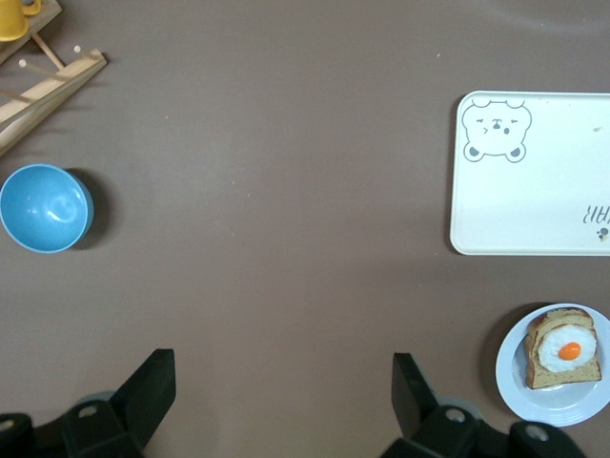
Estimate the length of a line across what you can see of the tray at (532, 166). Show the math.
True span ≈ 26.7 cm
Edges: (529, 93), (529, 254)
Span in pixels = 254 − 93 = 161 px
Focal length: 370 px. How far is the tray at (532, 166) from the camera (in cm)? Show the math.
Distance = focal length × true span / span in pixels = 370 × 26.7 / 161 = 61.4 cm
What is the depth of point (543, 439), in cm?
9.2
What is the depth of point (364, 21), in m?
0.585
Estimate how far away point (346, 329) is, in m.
0.642
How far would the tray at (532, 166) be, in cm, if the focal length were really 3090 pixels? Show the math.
Distance = focal length × true span / span in pixels = 3090 × 26.7 / 161 = 512.4 cm
